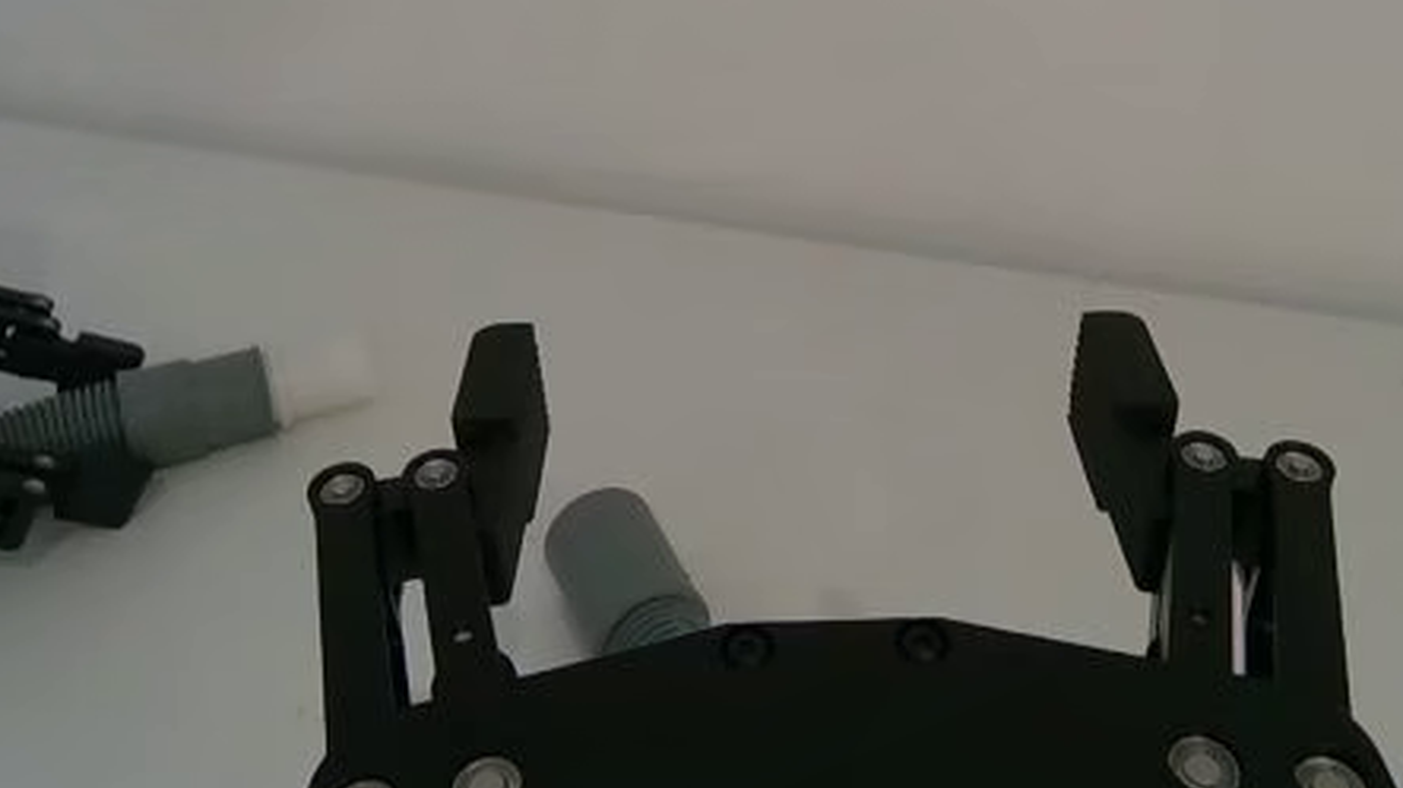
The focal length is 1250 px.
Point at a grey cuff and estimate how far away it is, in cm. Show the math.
Location: (619, 564)
Opposite edges: (562, 601), (672, 546)
Apparent size = sqrt((672 - 562)^2 + (601 - 546)^2) = 123 px
Physical size: about 2.7 cm
Distance = focal length * physical size / apparent size = 1250 * 2.7 / 123 = 27.4 cm
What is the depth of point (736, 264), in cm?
45.4
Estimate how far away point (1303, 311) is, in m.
0.429
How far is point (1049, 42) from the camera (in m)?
0.412
